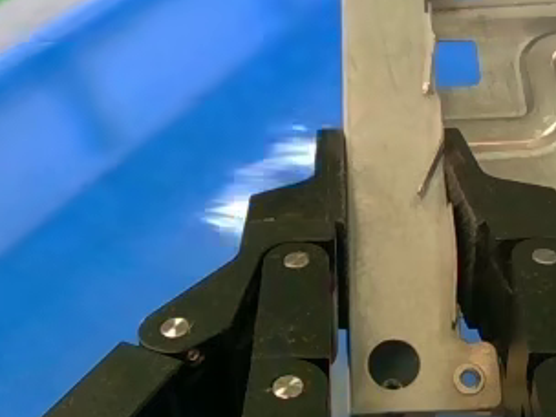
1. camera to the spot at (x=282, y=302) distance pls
The spot at (x=282, y=302) sits about 0.11 meters away.
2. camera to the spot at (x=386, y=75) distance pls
The spot at (x=386, y=75) sits about 0.17 meters away.
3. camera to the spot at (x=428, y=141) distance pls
The spot at (x=428, y=141) sits about 0.16 meters away.
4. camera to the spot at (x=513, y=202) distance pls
The spot at (x=513, y=202) sits about 0.14 meters away.
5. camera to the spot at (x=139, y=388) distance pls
The spot at (x=139, y=388) sits about 0.10 meters away.
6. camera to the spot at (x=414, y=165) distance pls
The spot at (x=414, y=165) sits about 0.16 meters away.
